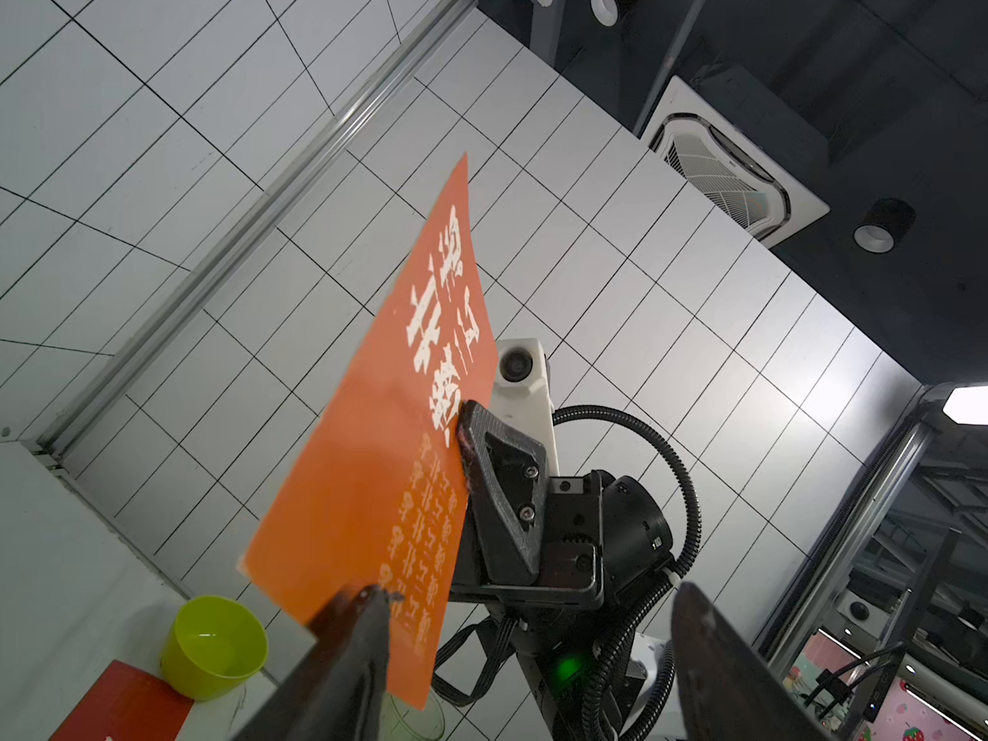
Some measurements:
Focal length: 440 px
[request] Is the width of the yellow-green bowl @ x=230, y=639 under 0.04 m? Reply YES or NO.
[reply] NO
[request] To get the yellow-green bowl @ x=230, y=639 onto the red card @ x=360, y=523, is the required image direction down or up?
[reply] up
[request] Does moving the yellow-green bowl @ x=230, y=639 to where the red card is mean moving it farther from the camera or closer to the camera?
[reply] closer
